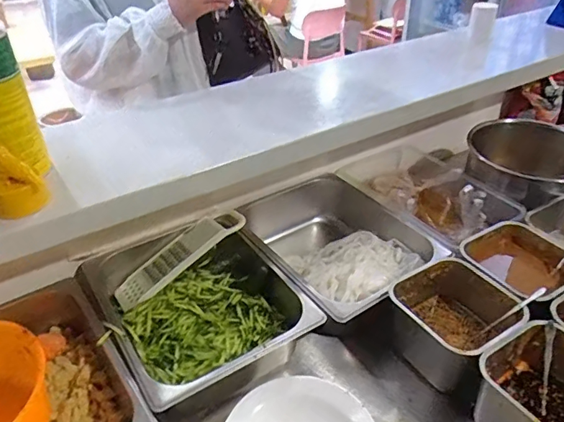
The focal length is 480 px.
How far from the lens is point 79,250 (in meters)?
0.808

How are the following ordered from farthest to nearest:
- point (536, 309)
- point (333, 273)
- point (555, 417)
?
point (333, 273) > point (536, 309) > point (555, 417)

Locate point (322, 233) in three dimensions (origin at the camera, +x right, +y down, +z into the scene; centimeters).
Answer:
(8.4, 4.6, 100.5)

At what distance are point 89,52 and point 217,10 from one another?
27.8cm

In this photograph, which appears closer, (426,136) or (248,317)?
(248,317)

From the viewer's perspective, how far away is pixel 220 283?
816 millimetres

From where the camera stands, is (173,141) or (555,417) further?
(173,141)

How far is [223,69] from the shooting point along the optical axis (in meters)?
1.110

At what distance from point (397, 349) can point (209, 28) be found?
2.517 ft

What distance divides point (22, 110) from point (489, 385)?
0.717m

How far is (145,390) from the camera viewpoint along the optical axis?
1.937 feet

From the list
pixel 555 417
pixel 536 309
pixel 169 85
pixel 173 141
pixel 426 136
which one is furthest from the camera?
pixel 426 136

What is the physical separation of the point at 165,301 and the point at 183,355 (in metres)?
0.103

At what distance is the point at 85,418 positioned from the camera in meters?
0.651

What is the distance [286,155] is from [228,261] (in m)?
0.210

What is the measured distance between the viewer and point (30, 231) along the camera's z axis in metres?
0.626

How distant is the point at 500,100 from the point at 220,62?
0.702 m

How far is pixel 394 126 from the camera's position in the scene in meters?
1.153

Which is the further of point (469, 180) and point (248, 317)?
point (469, 180)

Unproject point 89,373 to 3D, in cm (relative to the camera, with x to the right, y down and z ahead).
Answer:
(-27.0, 22.9, 67.0)

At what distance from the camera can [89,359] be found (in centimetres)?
67.8

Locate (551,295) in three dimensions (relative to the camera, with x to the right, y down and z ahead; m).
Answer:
(0.396, 0.124, 0.699)

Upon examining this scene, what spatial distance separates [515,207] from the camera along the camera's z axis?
3.138ft
